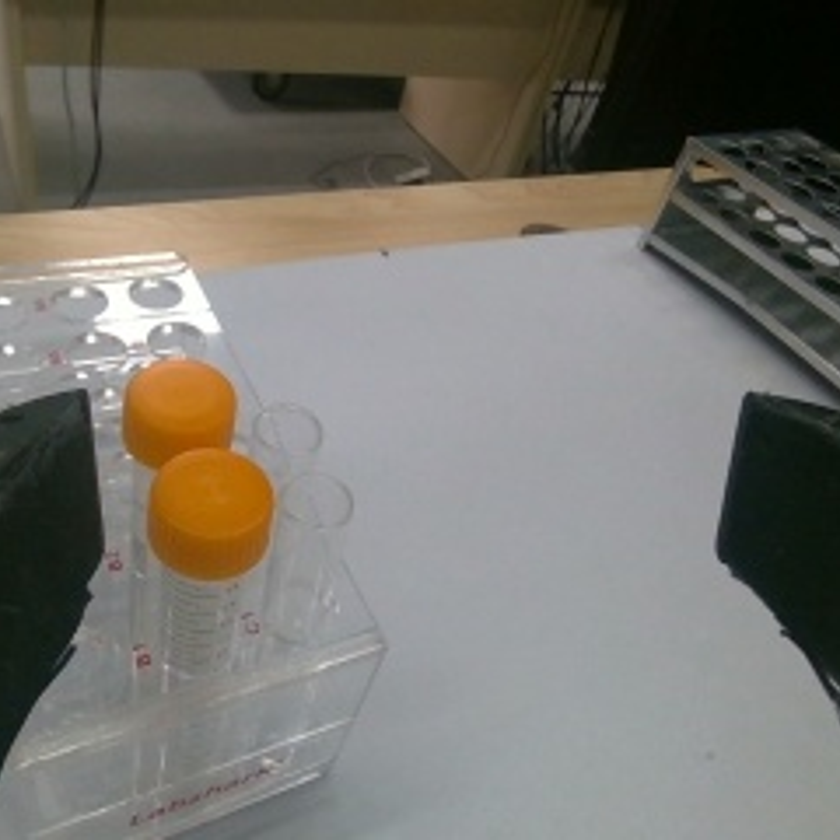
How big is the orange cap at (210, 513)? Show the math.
Real span ≈ 2.2 cm
Opposite edges: (210, 449), (210, 579)
Span in pixels = 579 − 449 = 130 px
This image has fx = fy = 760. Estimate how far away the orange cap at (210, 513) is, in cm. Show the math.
Depth = focal length × real span / span in pixels = 760 × 2.2 / 130 = 12.9 cm
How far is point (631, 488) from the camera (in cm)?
32.2
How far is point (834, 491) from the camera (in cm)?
8.5
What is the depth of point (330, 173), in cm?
195.7
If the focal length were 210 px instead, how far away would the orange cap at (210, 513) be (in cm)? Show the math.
Depth = focal length × real span / span in pixels = 210 × 2.2 / 130 = 3.6 cm
